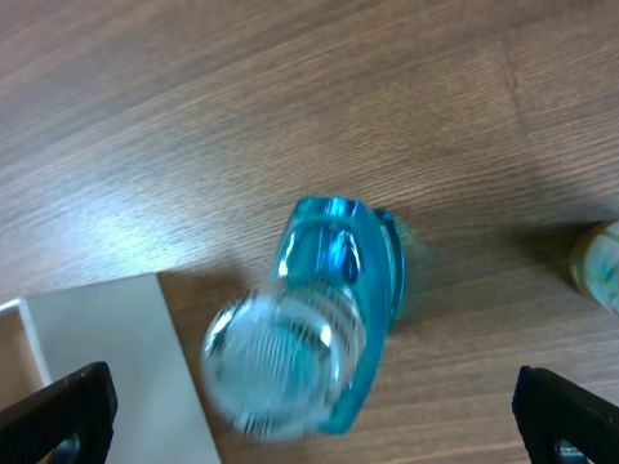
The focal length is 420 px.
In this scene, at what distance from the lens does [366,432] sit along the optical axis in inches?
10.05

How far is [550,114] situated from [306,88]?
0.466 ft

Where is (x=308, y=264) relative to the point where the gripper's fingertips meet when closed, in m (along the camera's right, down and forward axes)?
(-0.003, -0.025, 0.023)

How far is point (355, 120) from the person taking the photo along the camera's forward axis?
25.4cm

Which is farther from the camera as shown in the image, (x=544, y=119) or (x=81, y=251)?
(x=81, y=251)

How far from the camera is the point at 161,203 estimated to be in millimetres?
291

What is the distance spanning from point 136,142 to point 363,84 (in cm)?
16.2

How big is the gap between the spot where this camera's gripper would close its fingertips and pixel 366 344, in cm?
2.6

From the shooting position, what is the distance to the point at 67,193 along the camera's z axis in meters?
0.312

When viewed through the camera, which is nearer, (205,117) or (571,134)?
(571,134)

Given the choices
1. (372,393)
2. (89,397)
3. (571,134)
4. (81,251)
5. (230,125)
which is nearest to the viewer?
(89,397)

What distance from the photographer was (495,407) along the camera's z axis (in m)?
0.235

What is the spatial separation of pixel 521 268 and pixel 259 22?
221 millimetres

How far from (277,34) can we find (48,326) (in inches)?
8.27

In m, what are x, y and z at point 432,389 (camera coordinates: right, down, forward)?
(0.073, 0.094, 0.244)

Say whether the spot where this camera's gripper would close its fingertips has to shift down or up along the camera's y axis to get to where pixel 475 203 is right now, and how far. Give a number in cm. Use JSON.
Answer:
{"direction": "up", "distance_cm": 5.1}

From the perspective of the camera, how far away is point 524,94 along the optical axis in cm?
22.8

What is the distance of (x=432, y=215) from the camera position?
24.3 centimetres

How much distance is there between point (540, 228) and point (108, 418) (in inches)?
8.78

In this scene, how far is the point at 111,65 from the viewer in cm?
30.0

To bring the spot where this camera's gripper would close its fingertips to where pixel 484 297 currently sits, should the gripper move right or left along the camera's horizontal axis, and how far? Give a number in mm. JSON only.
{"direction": "right", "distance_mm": 97}

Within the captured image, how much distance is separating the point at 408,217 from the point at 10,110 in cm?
30.8

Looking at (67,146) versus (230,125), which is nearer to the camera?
(230,125)

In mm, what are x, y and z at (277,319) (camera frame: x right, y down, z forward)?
(-6, 18, 85)

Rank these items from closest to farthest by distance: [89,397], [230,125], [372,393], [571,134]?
1. [89,397]
2. [571,134]
3. [372,393]
4. [230,125]

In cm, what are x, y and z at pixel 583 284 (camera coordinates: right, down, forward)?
(13.8, 2.6, 20.4)

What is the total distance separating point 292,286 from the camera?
0.092 meters
